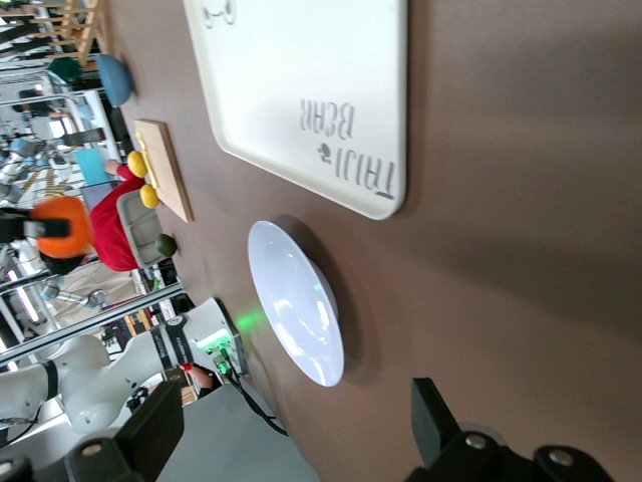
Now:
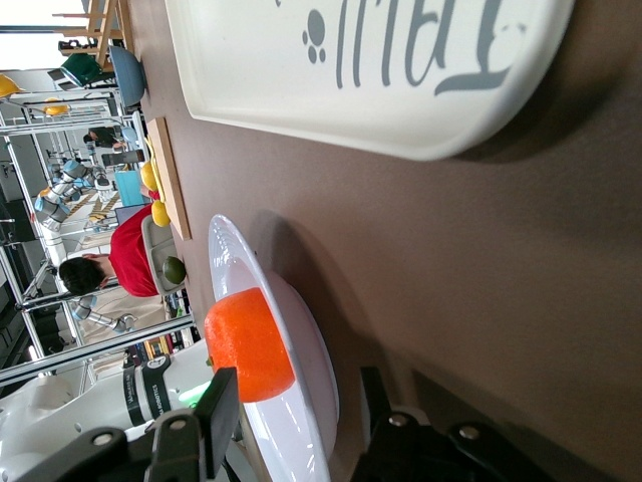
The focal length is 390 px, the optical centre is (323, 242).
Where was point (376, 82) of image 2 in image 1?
[354, 182]
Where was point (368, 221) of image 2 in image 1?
[351, 229]
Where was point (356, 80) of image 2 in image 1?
[345, 177]
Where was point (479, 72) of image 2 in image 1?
[387, 194]
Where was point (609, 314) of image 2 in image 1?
[421, 261]
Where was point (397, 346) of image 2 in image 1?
[366, 279]
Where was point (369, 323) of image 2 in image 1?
[353, 271]
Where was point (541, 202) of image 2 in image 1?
[405, 231]
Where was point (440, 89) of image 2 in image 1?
[376, 194]
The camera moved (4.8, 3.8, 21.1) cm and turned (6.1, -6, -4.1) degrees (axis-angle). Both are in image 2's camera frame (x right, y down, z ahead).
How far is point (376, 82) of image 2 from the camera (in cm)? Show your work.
In image 1: (354, 182)
Lens distortion: small
With the camera's turn undone = (354, 182) rotated by (-6.1, 6, 4.1) degrees = (398, 227)
Parallax in y = 227 − 82 = 145 px
Pixels from centre = 227 − 242 = -15 px
Depth = (focal length × move down − pixels from centre × move ahead) / parallax = (390 × 3.8 − (-15) × 21.1) / 145 = (1482 − (-316.5)) / 145 = 1798.5 / 145 = 12.4 cm
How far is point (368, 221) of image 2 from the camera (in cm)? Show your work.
In image 1: (351, 229)
Lens distortion: small
With the camera's turn undone = (351, 229) rotated by (-6.1, 6, 4.1) degrees = (392, 274)
Parallax in y = 274 − 221 = 53 px
Pixels from centre = 274 − 242 = 32 px
Depth = (focal length × move down − pixels from centre × move ahead) / parallax = (390 × 3.8 − 32 × 21.1) / 53 = (1482 − 675.2) / 53 = 806.8 / 53 = 15.2 cm
